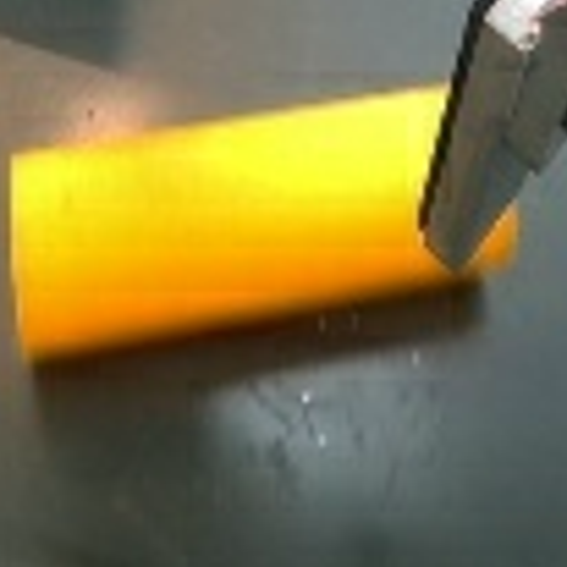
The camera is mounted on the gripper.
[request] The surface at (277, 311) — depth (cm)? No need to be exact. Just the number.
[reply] 17
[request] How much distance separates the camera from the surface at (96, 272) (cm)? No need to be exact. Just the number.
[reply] 16
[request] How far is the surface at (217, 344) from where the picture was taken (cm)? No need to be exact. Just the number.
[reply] 18
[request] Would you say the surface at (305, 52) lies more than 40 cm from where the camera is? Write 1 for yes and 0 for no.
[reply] 0
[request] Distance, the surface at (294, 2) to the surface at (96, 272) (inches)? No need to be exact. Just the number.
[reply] 4
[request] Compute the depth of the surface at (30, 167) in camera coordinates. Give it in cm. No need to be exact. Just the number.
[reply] 16
